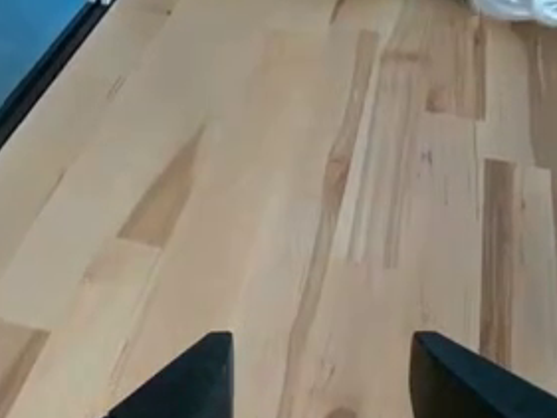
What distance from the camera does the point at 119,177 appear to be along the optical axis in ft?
1.359

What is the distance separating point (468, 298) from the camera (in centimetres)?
36.2

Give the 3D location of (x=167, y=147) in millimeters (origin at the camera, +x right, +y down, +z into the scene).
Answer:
(-75, -41, 436)

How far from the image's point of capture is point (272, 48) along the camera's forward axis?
52.7 centimetres

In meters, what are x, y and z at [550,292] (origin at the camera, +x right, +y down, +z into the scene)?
(0.156, 0.048, 0.368)

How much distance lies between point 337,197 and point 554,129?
18.0 cm

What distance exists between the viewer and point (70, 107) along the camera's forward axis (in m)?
0.461

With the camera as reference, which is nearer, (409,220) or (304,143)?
(409,220)

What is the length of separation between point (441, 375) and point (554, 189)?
37.7cm

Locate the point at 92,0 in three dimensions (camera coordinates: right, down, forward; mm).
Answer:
(-162, -180, 564)

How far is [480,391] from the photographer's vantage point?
0.260ft

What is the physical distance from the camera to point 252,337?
1.104ft

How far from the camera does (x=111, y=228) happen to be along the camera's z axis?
0.384 metres

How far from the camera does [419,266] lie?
14.81 inches

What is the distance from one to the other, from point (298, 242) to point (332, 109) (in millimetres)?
132

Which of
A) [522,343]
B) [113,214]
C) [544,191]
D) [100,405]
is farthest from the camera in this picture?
[544,191]

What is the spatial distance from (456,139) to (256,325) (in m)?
0.212

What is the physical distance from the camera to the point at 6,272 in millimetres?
357

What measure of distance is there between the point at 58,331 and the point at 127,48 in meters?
0.266

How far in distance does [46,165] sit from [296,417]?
23.4 centimetres

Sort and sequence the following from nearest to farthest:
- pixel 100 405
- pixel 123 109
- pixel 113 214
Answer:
pixel 100 405
pixel 113 214
pixel 123 109

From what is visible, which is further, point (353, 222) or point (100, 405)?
point (353, 222)

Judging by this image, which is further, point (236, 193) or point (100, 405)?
point (236, 193)
